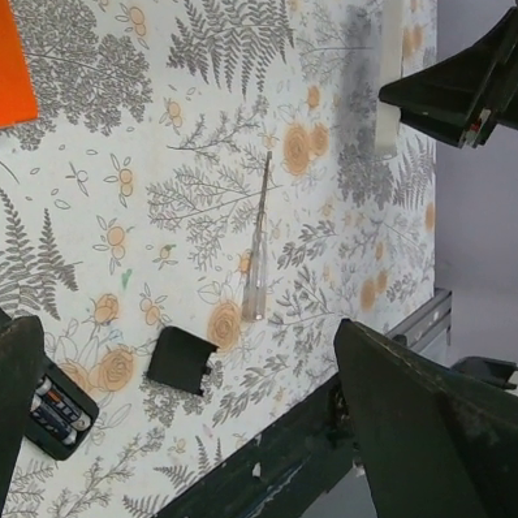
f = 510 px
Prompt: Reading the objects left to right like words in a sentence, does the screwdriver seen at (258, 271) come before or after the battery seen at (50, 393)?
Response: After.

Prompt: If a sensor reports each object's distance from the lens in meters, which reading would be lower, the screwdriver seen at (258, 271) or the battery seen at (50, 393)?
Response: The battery.

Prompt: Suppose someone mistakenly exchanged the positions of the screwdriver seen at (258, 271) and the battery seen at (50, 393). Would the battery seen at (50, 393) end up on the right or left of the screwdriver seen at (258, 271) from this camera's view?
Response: Right.

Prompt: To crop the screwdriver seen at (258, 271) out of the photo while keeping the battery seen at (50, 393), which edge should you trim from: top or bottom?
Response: Top.

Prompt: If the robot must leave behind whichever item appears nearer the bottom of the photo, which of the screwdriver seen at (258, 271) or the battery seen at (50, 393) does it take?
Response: The screwdriver.

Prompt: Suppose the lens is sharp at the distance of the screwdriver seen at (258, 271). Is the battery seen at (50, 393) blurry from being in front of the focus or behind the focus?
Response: In front of the focus.

